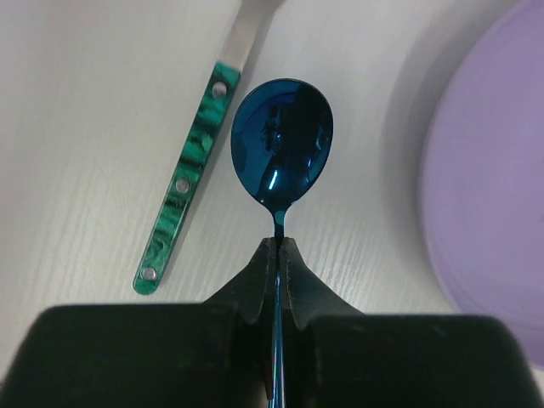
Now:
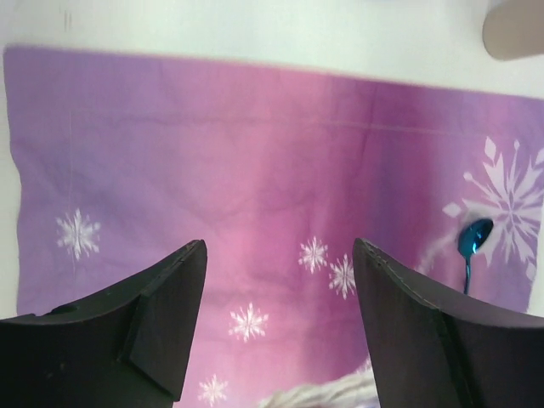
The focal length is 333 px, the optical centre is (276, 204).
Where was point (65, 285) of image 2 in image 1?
out of view
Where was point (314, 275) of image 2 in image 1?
out of view
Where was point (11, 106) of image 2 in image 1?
out of view
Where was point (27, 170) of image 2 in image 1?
out of view
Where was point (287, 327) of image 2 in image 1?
out of view
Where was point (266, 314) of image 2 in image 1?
out of view
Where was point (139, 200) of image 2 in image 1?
out of view
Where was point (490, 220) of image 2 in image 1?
out of view
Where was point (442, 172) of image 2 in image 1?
out of view
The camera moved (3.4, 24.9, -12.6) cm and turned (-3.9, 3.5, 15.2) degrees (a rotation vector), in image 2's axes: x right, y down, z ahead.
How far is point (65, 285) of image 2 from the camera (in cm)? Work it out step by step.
In image 1: out of view, so can't triangulate
Depth by eye ≈ 30.9 cm
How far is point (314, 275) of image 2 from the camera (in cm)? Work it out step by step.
In image 1: out of view, so can't triangulate
Depth by eye ≈ 35.3 cm
